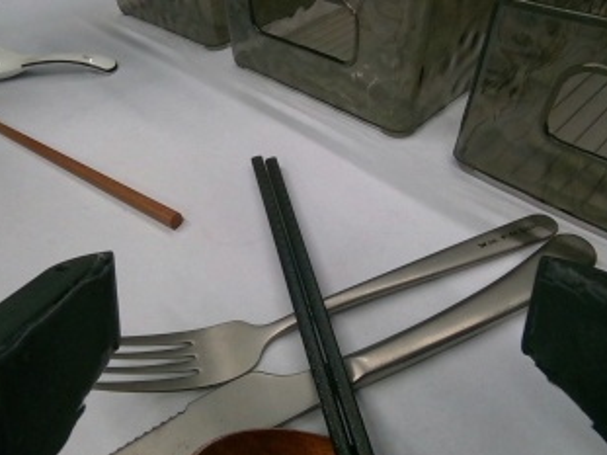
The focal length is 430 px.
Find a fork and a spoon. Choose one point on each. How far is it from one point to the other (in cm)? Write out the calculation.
Fork: pixel (196, 358), depth ≈ 15.3 cm
Spoon: pixel (276, 448), depth ≈ 12.2 cm
Gap across the image ≈ 3.3 cm
Depth gap = 15.3 - 12.2 = 3.1 cm
Distance = √(gap across the image² + depth gap²) = √(3.3² + 3.1²) = 4.5 cm
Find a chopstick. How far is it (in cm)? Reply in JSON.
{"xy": [166, 215], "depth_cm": 19.9}
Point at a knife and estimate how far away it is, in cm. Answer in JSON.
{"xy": [260, 399], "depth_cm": 14.0}
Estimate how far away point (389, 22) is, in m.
0.191
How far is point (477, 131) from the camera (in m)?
0.190
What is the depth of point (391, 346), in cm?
14.4
